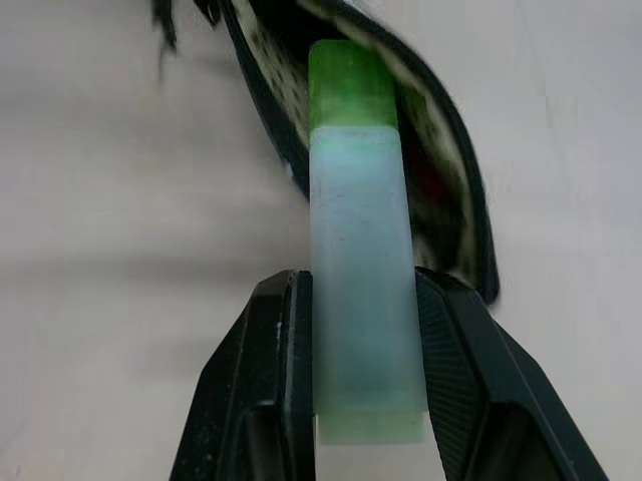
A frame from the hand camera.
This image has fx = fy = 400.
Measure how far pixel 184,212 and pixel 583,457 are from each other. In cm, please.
roughly 15.2 cm
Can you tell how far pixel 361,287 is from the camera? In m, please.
Looks like 0.087 m.
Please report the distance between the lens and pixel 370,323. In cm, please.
8.3 cm, roughly.
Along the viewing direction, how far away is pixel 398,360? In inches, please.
Somewhere near 3.2 in.
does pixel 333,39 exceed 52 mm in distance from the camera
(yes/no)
Yes
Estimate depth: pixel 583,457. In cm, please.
Depth: 5.4 cm.
